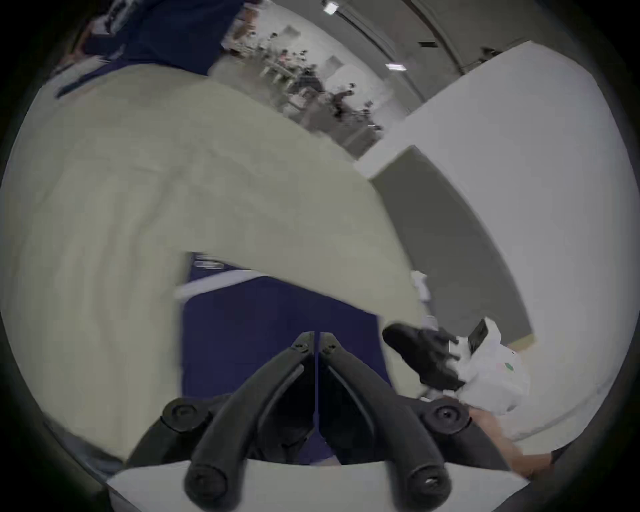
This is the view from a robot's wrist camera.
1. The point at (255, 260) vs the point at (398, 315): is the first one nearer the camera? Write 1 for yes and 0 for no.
1
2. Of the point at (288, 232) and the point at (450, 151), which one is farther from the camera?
point at (450, 151)
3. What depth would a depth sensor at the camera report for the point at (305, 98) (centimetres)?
224.8
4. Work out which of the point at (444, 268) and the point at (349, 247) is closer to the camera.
point at (349, 247)
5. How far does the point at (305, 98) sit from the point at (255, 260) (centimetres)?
313.4
